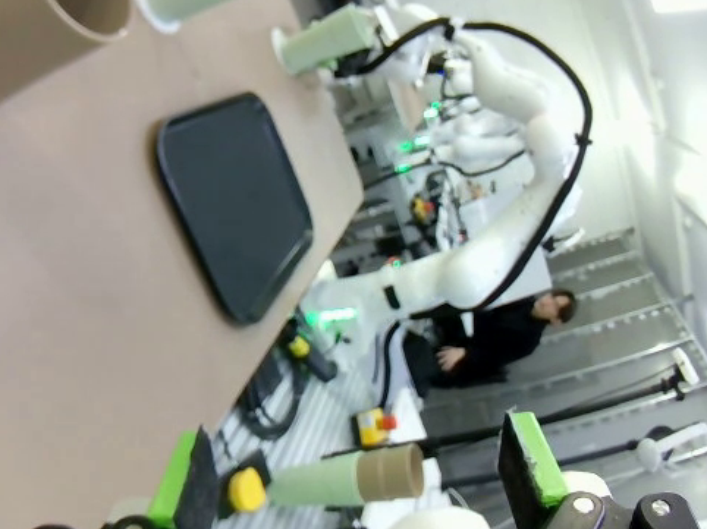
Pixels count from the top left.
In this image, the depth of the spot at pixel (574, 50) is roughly 488.1cm.
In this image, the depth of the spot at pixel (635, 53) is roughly 387.1cm.
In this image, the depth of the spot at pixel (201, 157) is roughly 62.4cm.
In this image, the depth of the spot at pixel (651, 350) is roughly 417.0cm.
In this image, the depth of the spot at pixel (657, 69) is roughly 357.7cm.
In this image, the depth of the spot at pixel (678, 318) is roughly 434.4cm.
